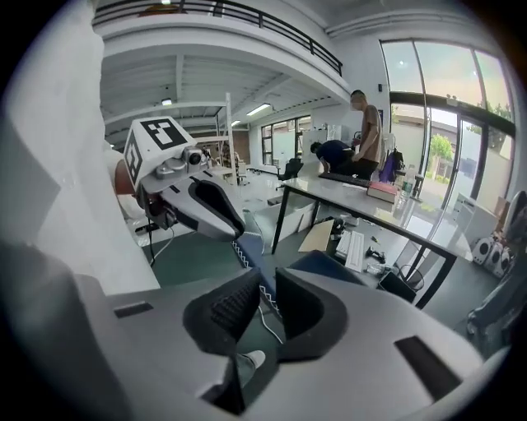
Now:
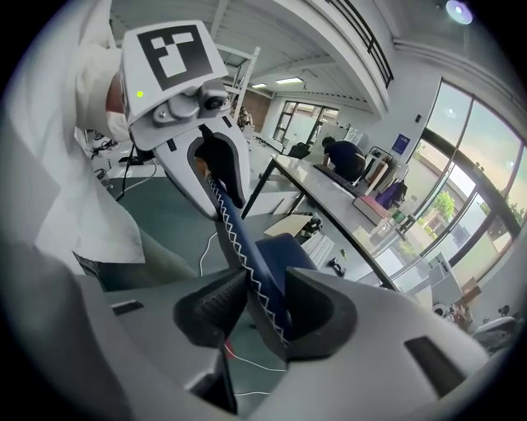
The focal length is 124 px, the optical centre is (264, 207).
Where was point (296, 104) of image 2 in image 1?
[270, 126]
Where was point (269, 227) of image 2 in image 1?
[301, 244]
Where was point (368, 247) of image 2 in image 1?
[394, 221]
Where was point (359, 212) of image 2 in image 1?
[374, 199]
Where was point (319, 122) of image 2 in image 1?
[298, 133]
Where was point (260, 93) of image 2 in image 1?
[237, 129]
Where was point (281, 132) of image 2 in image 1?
[268, 156]
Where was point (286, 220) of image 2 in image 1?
[312, 232]
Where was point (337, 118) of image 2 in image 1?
[312, 123]
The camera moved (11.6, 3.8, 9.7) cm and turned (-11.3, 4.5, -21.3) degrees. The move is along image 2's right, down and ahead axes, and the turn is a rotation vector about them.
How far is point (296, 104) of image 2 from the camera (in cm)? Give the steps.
Match in image 1: (270, 126)
Lens distortion: too large to triangulate
Depth by eye ≈ 470.3 cm
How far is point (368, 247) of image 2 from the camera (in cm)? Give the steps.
Match in image 1: (394, 221)
Lens distortion: too large to triangulate
Depth by eye ≈ 33.6 cm
